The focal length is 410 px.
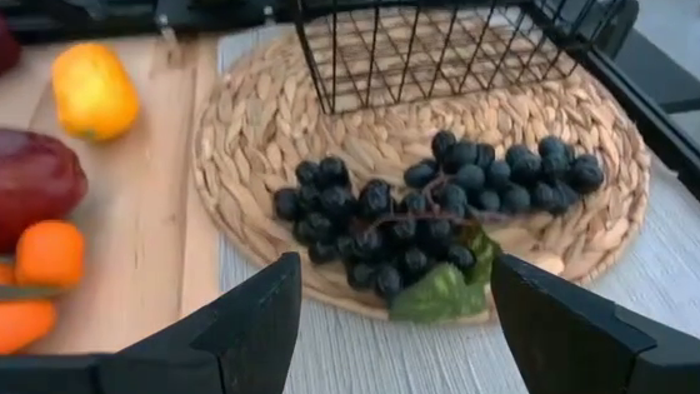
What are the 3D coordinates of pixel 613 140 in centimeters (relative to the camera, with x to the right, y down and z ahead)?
(21.9, -4.7, 32.7)

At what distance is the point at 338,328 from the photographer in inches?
9.53

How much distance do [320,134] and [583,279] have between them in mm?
216

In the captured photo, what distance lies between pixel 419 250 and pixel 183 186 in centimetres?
19.6

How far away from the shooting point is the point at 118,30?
43.9cm

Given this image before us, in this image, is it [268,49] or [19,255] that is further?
[268,49]

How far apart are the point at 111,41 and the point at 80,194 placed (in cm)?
24.5

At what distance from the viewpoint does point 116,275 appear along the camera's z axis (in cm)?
26.6

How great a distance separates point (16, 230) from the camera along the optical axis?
24.5 centimetres

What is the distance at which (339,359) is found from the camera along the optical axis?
23.1 cm

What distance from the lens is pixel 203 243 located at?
0.922 feet

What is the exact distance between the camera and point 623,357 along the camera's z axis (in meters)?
0.059

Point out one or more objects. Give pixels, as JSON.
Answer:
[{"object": "black wire basket", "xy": [448, 34]}]

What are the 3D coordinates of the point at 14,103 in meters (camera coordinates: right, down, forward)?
(-0.302, -0.084, 0.374)

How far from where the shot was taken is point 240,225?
27.7 centimetres

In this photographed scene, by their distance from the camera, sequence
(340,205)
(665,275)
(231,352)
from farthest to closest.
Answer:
(665,275) > (340,205) > (231,352)

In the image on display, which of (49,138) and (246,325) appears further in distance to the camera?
(49,138)

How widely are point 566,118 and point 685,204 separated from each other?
11.2 cm
